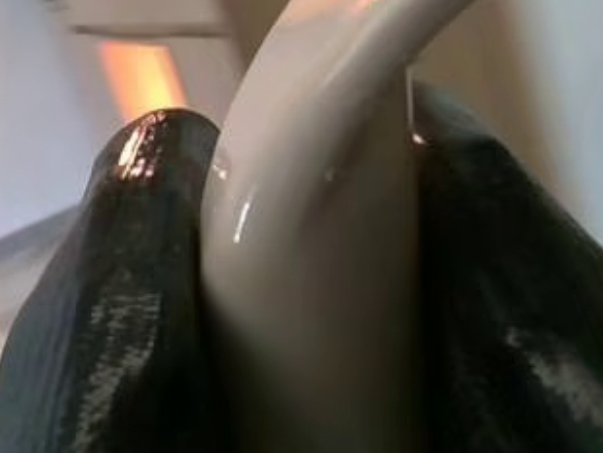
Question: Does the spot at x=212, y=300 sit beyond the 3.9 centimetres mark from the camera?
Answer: yes

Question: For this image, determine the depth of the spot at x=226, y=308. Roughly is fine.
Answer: approx. 7 centimetres

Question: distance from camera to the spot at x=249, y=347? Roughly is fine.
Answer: approx. 7 centimetres

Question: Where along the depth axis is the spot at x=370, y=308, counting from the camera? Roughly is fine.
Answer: approx. 7 centimetres

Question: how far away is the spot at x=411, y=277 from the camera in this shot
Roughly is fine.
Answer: approx. 7 centimetres

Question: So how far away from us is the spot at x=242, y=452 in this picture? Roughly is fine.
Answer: approx. 7 centimetres

